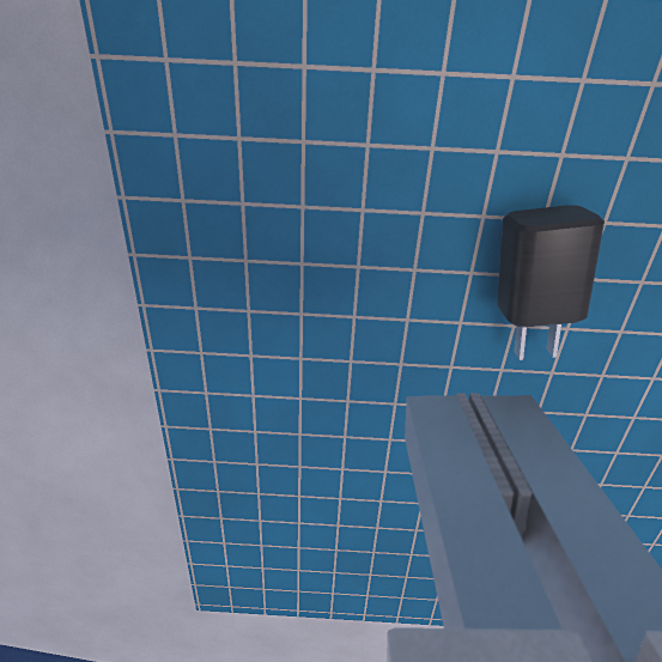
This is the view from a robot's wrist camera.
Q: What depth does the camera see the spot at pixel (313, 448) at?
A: ~21.8 centimetres.
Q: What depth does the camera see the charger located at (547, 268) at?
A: ~14.5 centimetres.
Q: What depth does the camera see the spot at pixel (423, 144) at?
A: ~14.8 centimetres.
